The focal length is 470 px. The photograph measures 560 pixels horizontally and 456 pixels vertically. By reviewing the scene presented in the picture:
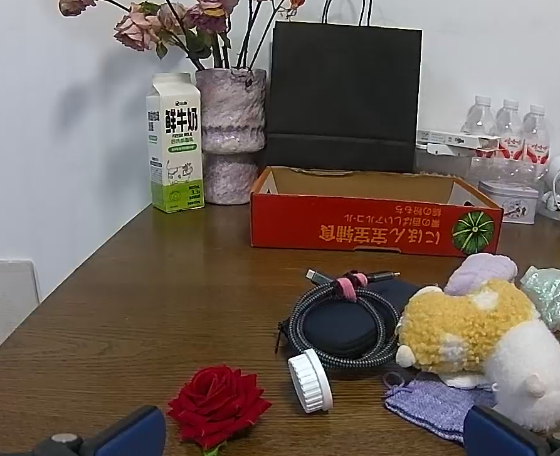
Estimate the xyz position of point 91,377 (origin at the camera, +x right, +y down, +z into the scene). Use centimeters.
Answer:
(-14.1, 10.6, 31.3)

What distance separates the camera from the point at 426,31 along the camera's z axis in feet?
2.677

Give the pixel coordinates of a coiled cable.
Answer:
[349, 324]

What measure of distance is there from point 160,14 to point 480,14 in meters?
0.597

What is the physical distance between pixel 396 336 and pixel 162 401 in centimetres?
17.1

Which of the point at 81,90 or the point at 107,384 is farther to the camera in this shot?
the point at 81,90

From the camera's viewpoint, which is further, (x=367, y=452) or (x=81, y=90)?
(x=81, y=90)

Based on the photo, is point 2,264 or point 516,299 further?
point 2,264

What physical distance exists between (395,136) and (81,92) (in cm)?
62.3

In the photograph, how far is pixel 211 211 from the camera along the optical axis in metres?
0.764

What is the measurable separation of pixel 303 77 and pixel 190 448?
25.19 inches

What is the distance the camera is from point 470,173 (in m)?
0.834

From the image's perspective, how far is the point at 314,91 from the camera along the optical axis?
759 millimetres

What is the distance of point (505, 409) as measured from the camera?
0.249 m

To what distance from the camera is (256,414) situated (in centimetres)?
25.1

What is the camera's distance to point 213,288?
472 millimetres

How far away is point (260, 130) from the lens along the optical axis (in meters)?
0.791

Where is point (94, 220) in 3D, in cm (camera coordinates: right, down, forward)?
(-39.9, -2.4, 95.2)
